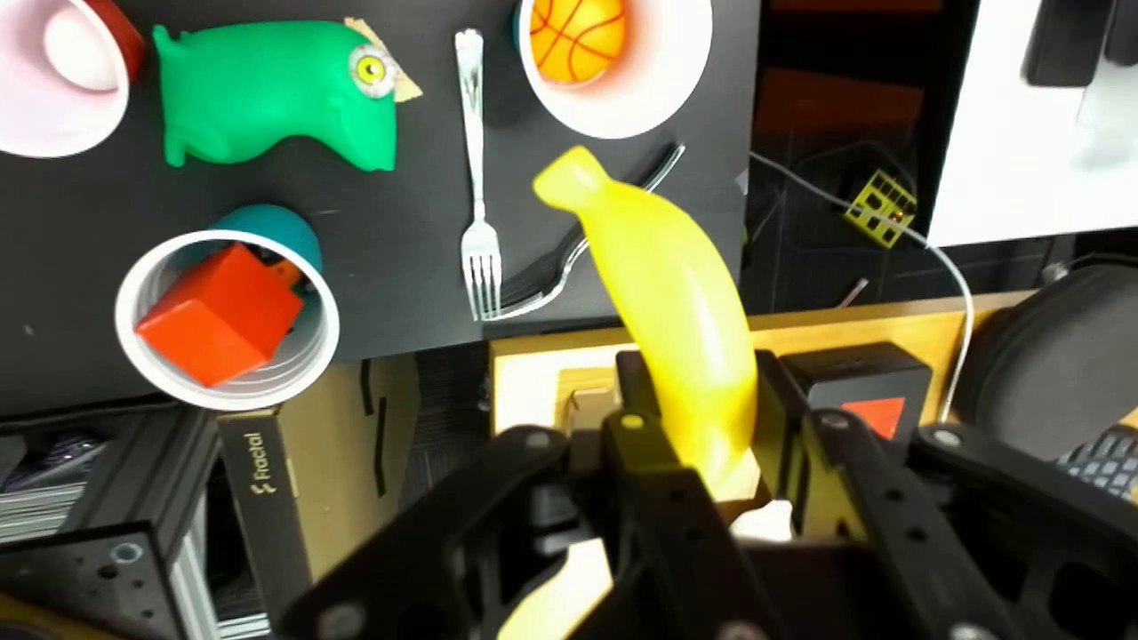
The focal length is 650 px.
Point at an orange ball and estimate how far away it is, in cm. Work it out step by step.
Location: (577, 36)
Edge pixels: (529, 43), (626, 43)
Size in pixels = 626 − 529 = 97 px
Physical size ≈ 5.7 cm
Depth = focal length × physical size / size in pixels = 650 × 5.7 / 97 = 38.2 cm
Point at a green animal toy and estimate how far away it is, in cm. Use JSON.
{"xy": [267, 99], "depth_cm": 33.8}
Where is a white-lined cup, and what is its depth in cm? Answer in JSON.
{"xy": [662, 99], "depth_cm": 34.2}
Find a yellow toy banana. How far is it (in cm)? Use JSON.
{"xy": [676, 276], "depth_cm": 15.1}
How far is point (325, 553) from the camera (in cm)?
68.4
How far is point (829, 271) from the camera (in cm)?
153.5
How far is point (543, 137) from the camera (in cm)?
44.7
